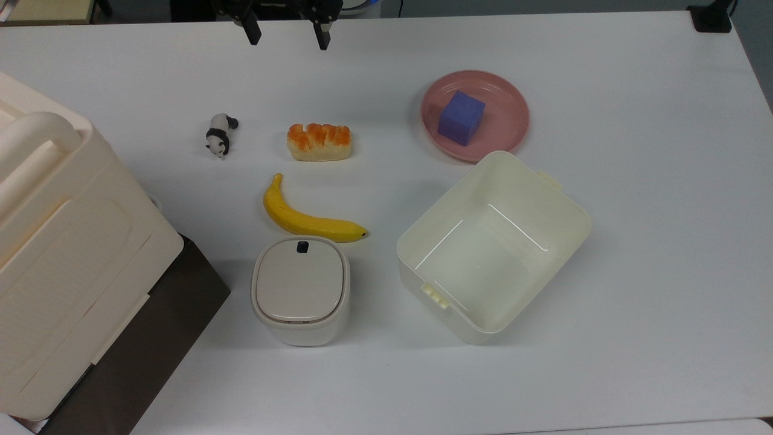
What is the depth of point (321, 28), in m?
0.617
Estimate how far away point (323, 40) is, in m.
0.633
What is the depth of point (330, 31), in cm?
63.0
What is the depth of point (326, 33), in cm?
62.3
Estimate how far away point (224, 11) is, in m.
0.624
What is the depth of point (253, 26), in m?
0.654
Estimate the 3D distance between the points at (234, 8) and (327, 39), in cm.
11.3
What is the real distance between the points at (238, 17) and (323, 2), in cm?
11.6
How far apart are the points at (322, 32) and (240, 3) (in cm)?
9.5
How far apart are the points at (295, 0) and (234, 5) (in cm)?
9.1
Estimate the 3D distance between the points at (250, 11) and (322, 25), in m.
0.099
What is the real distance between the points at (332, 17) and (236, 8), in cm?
11.6
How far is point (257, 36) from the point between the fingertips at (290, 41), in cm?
4.3
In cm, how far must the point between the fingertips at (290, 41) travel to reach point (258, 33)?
4.4
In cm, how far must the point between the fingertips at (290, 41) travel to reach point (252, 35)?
4.6
